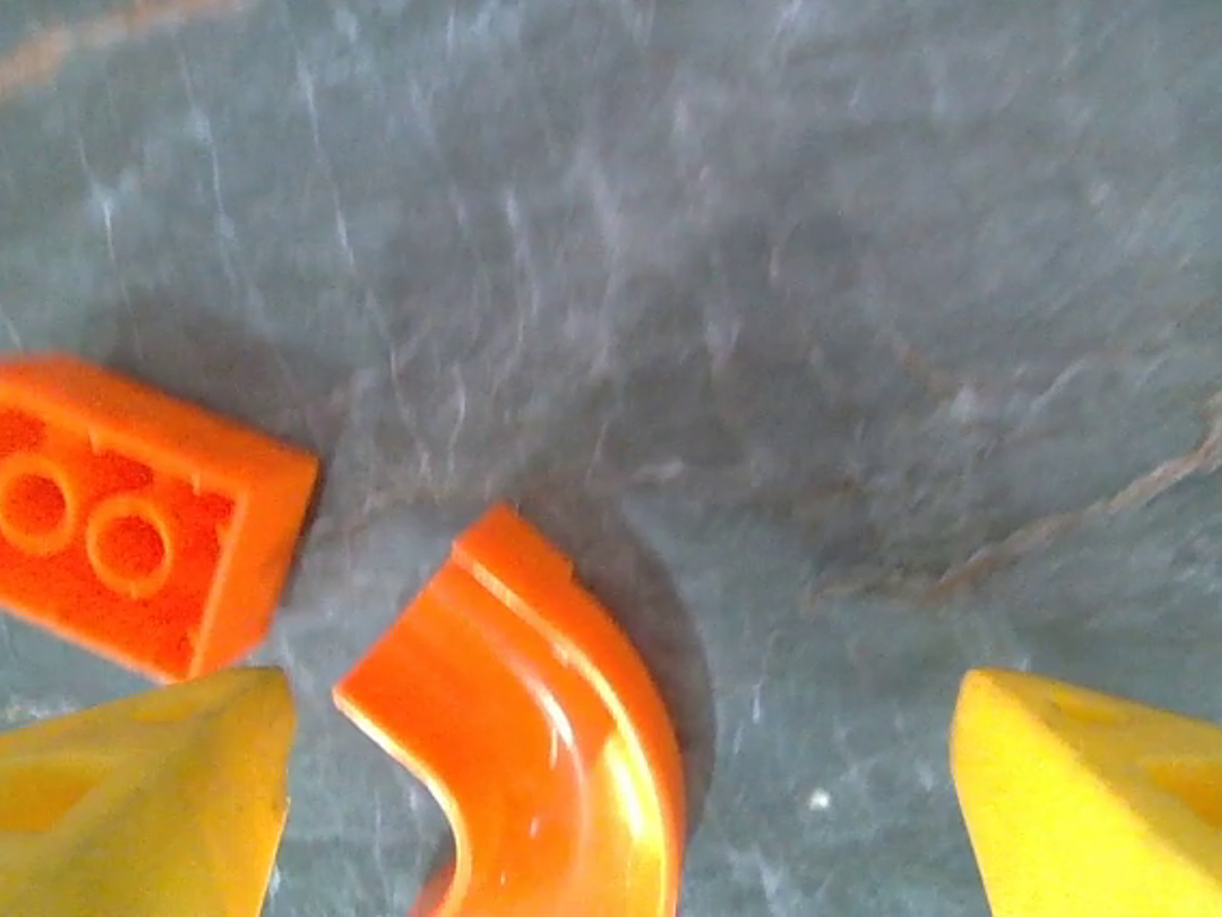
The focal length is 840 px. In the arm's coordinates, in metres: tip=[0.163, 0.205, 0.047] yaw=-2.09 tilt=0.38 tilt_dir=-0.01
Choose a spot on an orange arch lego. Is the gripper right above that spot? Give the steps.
Orange arch lego: at (538, 743)
Going straight down, the gripper lands at: (669, 597)
Gap right in the image: about -0.017 m
Gap up in the image: about -0.019 m
Image right, in the arm's axes = (cos(yaw), sin(yaw)) = (cos(-2.09), sin(-2.09)) = (-0.496, -0.868)
Image up, in the arm's axes = (-sin(yaw), cos(yaw)) = (0.868, -0.496)
Move = gap right * image right + gap up * image up = -0.017 * (-0.496, -0.868) + (-0.019) * (0.868, -0.496) = (-0.008, 0.024) m
Target = tip + move = (0.163, 0.205) + (-0.008, 0.024) = (0.155, 0.229) m
Distance to move = sqrt((-0.008)^2 + 0.024^2) = 0.025 m
Lined up (within 0.02 m)? 0.025 >= 0.02, so no
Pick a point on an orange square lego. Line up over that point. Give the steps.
Orange square lego: at (119, 515)
Going straight down, the gripper lands at: (669, 597)
Gap right in the image: about -0.075 m
Gap up in the image: about 0.015 m
Image right, in the arm's axes = (cos(yaw), sin(yaw)) = (cos(-2.09), sin(-2.09)) = (-0.496, -0.868)
Image up, in the arm's axes = (-sin(yaw), cos(yaw)) = (0.868, -0.496)
Move = gap right * image right + gap up * image up = -0.075 * (-0.496, -0.868) + 0.015 * (0.868, -0.496) = (0.050, 0.058) m
Target = tip + move = (0.163, 0.205) + (0.050, 0.058) = (0.213, 0.263) m
Distance to move = sqrt(0.050^2 + 0.058^2) = 0.077 m
Lined up before moving (within 0.02 m)? 0.077 >= 0.02, so no
